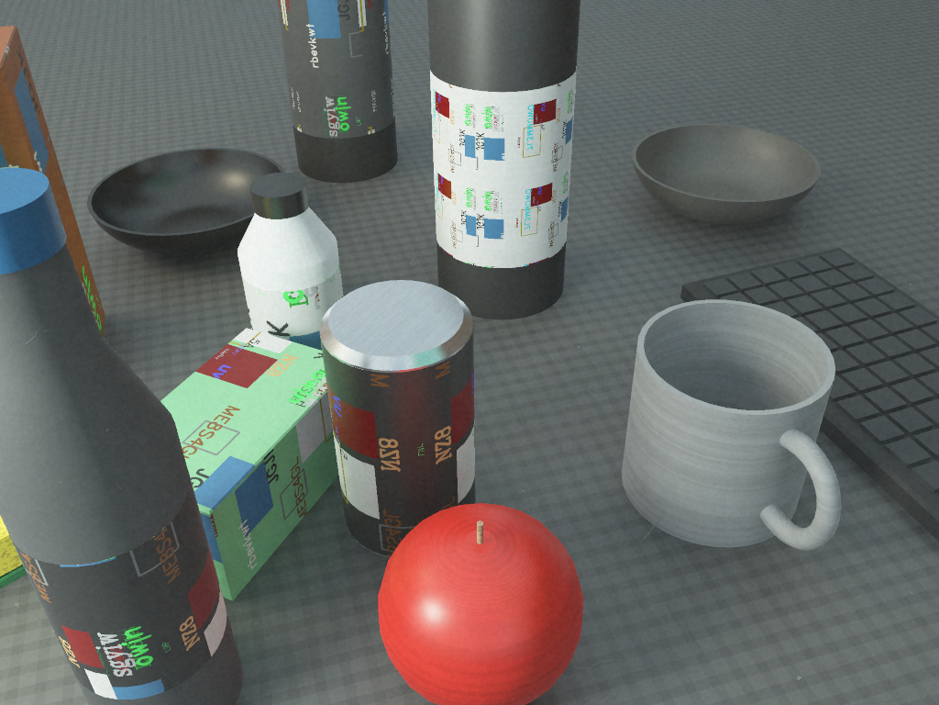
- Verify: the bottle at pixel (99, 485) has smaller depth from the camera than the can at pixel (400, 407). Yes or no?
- Yes.
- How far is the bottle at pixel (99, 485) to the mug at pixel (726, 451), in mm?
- 261 millimeters.
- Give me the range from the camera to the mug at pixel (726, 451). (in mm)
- 402 millimeters.
